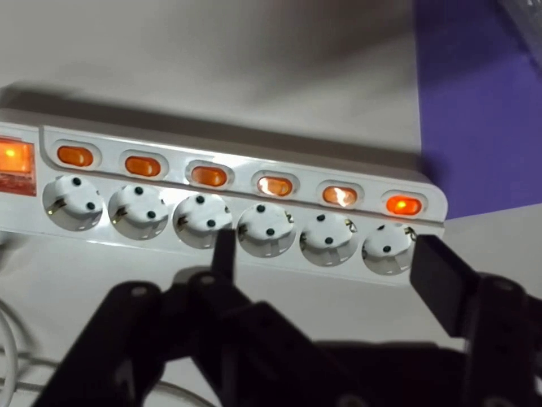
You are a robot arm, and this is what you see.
Operator: Checking: how far is the surface at column 82, row 105 from my camera right now in centimetres? Return JSON.
Robot: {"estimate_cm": 27.1}
Operator: Checking: how far is the surface at column 375, row 319 from my camera right now in centimetres? Return JSON.
Robot: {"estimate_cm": 34.5}
Operator: Checking: how far is the surface at column 138, row 26 from my camera right now in centimetres? Return JSON.
Robot: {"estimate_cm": 25.4}
